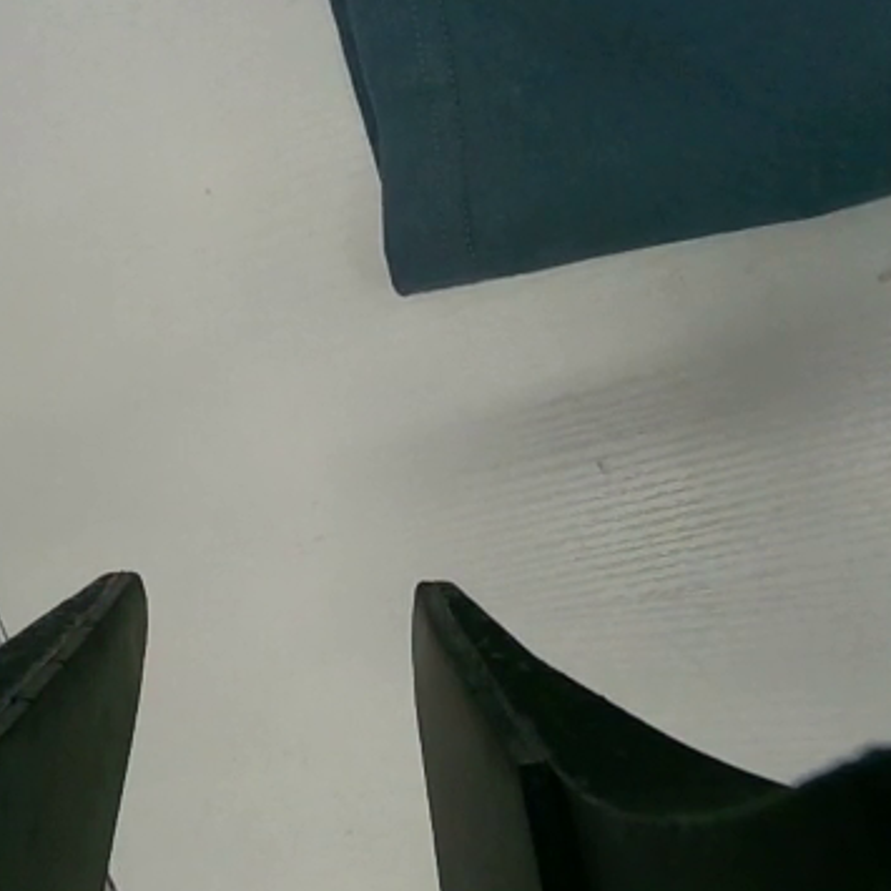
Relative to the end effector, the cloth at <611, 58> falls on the right.
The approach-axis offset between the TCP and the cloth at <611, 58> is 12.1 cm.
